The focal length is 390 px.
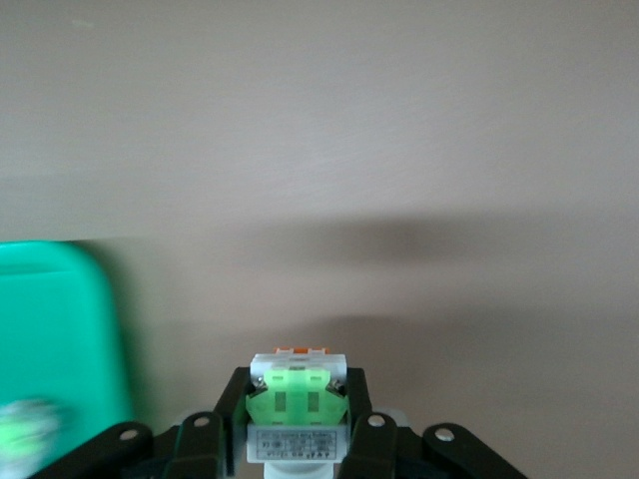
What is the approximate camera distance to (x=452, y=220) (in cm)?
23.0

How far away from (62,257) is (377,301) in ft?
0.64

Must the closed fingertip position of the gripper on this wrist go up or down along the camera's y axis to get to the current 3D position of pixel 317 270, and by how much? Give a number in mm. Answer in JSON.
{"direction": "up", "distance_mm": 45}

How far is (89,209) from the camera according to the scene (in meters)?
0.25

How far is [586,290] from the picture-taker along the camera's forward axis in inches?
8.95

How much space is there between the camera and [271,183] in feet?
0.78

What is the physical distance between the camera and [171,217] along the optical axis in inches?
9.73

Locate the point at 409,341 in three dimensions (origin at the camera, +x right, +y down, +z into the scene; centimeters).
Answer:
(5.5, 6.2, 24.3)

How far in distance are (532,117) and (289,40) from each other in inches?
5.76

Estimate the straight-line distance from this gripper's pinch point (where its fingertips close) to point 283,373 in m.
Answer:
0.02

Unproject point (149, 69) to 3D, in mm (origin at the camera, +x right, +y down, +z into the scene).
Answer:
(-106, -107, 235)

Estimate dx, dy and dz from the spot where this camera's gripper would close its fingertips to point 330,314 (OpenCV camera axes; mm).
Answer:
(16, -17, 82)

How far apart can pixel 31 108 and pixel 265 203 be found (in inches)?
6.46

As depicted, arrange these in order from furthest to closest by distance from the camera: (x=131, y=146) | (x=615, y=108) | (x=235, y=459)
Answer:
1. (x=131, y=146)
2. (x=615, y=108)
3. (x=235, y=459)

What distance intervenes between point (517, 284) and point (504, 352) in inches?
1.71

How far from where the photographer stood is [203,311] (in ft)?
0.83

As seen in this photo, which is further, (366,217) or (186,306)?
(186,306)

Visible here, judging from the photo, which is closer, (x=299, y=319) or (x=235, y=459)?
(x=235, y=459)

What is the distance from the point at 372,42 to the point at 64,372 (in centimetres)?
30.0

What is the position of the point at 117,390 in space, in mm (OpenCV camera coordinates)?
(-129, 92, 241)

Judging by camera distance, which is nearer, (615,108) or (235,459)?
(235,459)

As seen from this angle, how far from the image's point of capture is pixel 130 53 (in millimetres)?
235

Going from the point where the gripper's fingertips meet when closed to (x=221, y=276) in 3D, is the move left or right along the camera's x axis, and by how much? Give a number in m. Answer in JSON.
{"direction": "left", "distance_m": 0.055}

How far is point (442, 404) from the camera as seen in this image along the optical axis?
0.25 metres

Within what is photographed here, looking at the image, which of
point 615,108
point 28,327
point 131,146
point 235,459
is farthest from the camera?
point 28,327

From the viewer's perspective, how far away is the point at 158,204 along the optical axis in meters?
0.25

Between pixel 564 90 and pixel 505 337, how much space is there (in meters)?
0.15
